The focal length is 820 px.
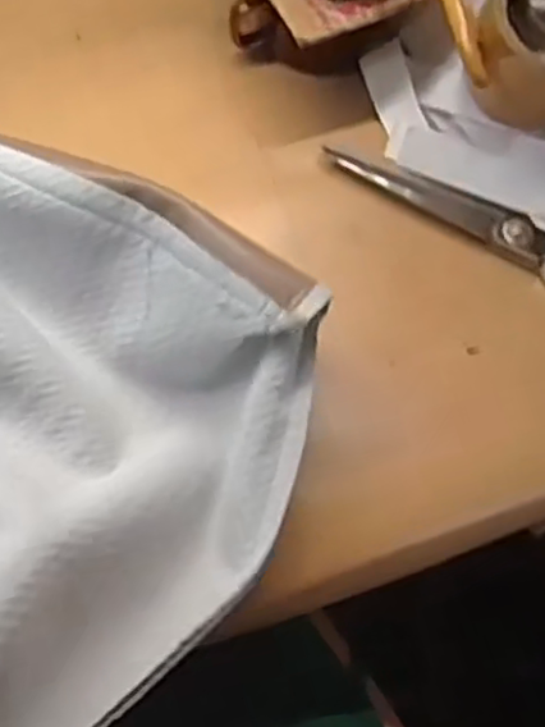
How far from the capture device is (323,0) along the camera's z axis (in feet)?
1.64

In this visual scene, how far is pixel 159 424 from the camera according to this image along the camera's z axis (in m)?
0.41

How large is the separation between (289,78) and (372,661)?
0.59 meters

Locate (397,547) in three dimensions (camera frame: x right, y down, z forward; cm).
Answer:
(6.6, 10.3, 47.8)

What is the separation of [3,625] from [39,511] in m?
0.05

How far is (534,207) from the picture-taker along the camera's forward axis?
0.54m

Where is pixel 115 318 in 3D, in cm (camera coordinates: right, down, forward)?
(-8.2, -2.4, 41.1)

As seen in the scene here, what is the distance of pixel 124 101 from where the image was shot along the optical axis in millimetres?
534

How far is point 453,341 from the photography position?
49.2 centimetres

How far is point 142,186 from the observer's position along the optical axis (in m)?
0.39

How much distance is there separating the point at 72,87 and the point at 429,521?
354 millimetres

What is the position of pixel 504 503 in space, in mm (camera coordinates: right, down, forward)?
(122, 77, 478)

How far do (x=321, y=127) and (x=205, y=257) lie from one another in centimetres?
19.5

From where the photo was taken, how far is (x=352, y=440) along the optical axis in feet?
1.56

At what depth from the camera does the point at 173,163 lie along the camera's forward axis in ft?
1.71

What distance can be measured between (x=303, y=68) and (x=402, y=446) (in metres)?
0.26

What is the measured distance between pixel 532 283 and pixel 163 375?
236 millimetres

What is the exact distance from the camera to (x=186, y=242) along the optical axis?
0.39 metres
